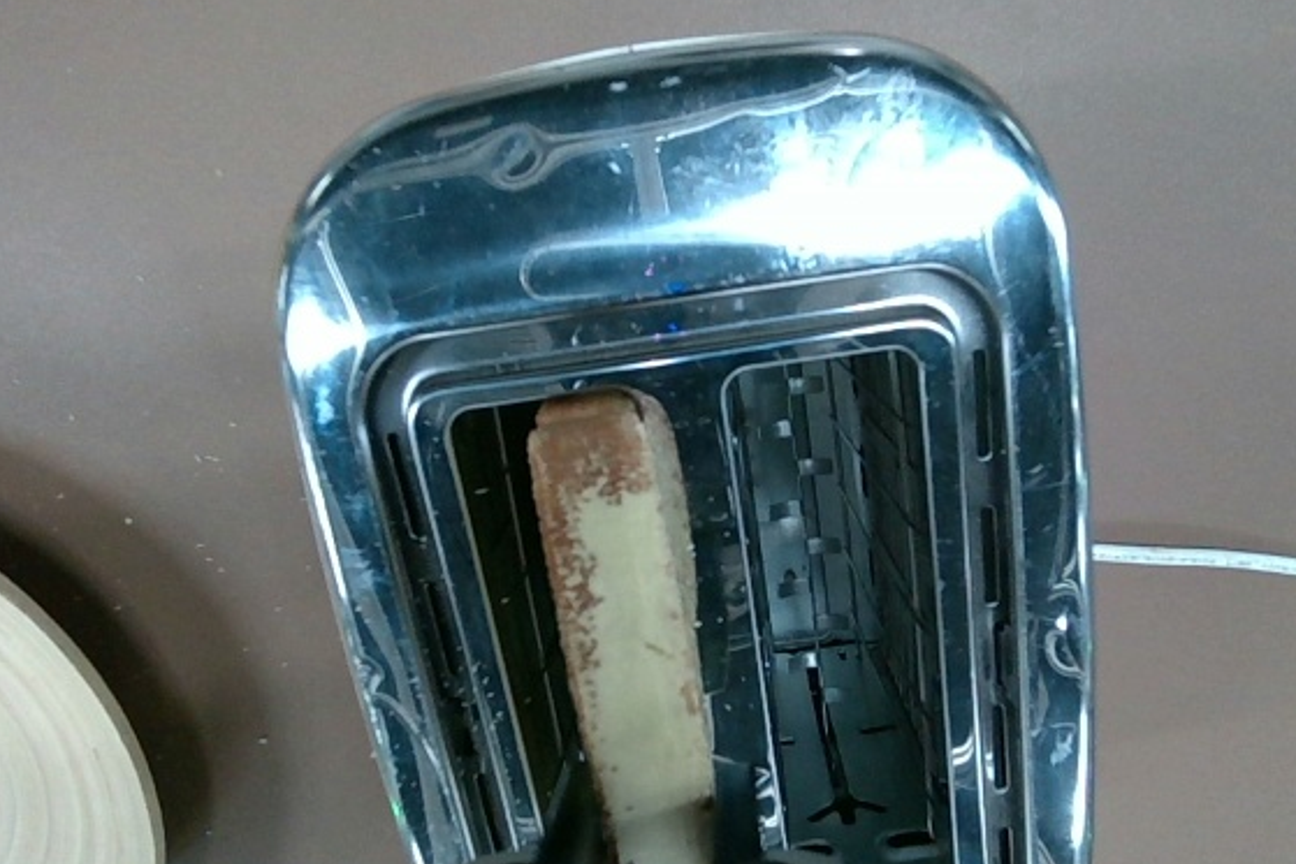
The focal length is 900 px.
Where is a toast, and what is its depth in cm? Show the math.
Pixel: (624, 624)
Edge pixels: (569, 682), (699, 658)
Span in the image = √((699 − 569)² + (682 − 658)²) = 132 px
True span ≈ 2.2 cm
Depth = focal length × true span ÷ span in the image = 900 × 2.2 ÷ 132 = 15.0 cm
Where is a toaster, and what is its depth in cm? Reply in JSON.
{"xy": [671, 204], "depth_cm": 15.4}
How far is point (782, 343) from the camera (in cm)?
16.1
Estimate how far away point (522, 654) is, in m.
0.189
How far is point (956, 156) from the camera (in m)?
0.153
